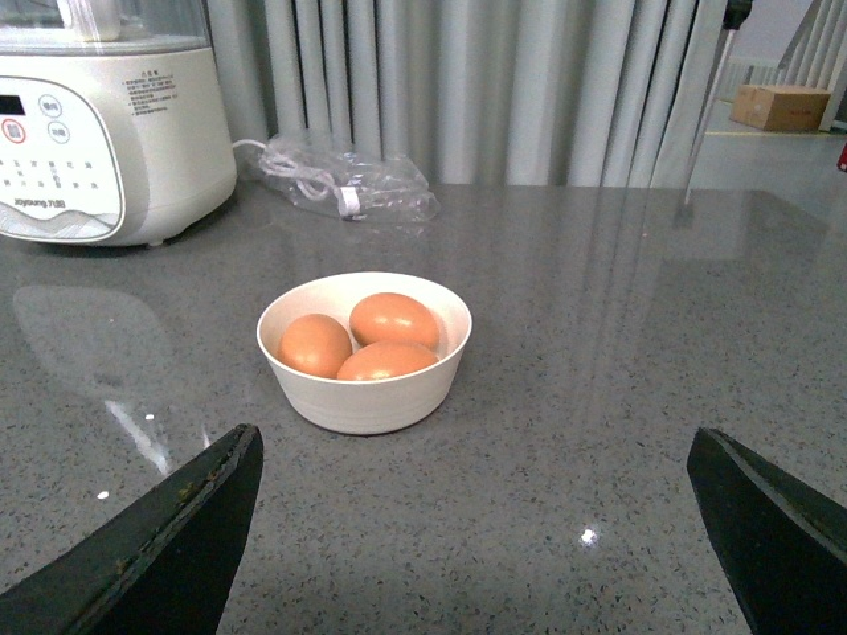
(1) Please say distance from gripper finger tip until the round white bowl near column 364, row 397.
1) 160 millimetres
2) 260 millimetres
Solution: 1
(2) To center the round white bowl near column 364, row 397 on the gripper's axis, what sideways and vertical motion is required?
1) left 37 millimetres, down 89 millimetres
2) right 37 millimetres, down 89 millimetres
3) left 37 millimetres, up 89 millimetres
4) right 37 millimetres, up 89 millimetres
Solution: 1
